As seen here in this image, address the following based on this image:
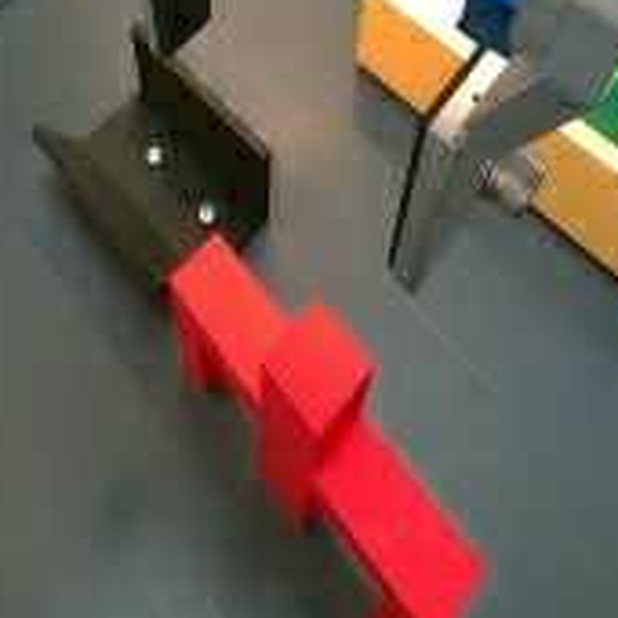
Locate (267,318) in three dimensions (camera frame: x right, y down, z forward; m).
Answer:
(-0.019, 0.003, 0.255)

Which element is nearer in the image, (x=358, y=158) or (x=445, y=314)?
(x=445, y=314)

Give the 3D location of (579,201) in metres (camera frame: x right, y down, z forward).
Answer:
(0.159, -0.048, 0.346)

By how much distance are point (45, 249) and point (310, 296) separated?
165mm

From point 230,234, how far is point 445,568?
0.187 meters

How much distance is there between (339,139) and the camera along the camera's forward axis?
1.264 feet

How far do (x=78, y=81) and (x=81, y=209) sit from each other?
89 mm

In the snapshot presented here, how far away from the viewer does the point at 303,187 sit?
1.210 ft

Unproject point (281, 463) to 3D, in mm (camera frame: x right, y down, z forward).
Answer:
(-13, 51, 256)

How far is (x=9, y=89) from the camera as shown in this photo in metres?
0.382

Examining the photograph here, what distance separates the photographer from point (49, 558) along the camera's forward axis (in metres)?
0.273

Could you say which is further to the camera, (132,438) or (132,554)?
(132,438)

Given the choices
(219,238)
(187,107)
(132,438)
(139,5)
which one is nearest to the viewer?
(219,238)

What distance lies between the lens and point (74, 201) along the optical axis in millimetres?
350

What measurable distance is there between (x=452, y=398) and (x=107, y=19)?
0.324m

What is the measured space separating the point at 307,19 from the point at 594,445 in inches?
11.41

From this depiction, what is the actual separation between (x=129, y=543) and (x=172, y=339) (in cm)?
8.5

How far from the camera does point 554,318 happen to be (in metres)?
0.346

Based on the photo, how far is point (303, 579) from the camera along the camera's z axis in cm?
28.1

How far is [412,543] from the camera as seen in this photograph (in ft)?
0.737

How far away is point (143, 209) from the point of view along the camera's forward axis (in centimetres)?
34.5

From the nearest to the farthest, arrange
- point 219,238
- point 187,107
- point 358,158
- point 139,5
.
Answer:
1. point 219,238
2. point 187,107
3. point 358,158
4. point 139,5

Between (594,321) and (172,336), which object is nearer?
(172,336)
